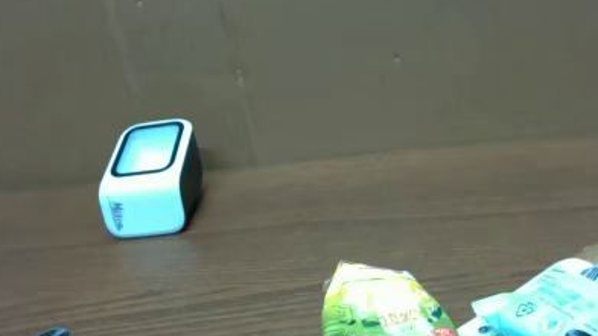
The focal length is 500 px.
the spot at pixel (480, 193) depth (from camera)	49.8 cm
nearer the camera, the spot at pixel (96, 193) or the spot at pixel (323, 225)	the spot at pixel (323, 225)
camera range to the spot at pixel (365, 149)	63.4 cm
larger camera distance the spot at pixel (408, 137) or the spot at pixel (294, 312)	the spot at pixel (408, 137)
